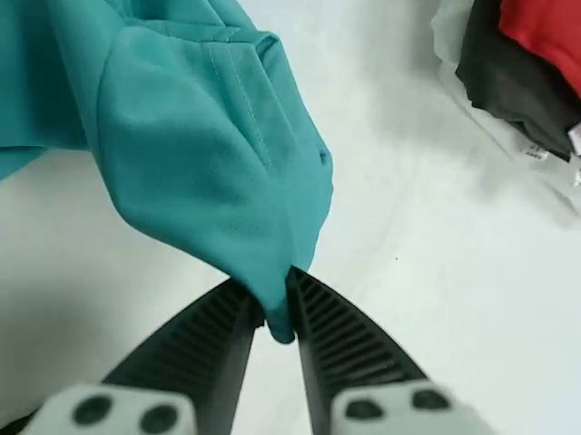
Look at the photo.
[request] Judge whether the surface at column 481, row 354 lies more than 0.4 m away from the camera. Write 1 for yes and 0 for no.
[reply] 0
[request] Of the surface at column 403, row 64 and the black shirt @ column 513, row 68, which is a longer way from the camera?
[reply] The surface at column 403, row 64.
